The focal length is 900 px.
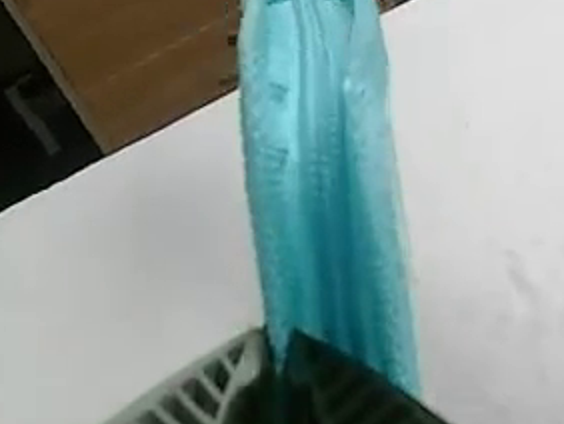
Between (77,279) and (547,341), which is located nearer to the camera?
(547,341)

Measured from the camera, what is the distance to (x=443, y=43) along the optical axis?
537mm

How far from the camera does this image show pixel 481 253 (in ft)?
1.360

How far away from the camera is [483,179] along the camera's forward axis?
0.446 meters

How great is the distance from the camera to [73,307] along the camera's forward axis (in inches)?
20.85

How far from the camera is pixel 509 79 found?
0.488m

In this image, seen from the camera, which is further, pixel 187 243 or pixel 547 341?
pixel 187 243

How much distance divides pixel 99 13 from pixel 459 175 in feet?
3.844

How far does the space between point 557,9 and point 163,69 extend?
117.4 cm

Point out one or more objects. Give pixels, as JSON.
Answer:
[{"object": "pouch", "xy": [315, 143]}, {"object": "fabric", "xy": [279, 361]}]

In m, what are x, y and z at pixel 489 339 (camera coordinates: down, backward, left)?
(0.054, -0.382, -0.088)

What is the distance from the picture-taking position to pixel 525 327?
37.8 cm

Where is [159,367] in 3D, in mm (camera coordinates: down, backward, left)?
(78, -463, 62)

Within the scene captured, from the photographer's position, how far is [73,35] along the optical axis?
59.82 inches

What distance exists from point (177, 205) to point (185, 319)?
0.312ft

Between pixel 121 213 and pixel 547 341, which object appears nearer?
pixel 547 341

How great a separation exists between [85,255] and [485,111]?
25.5 centimetres

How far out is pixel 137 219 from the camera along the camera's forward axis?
559mm
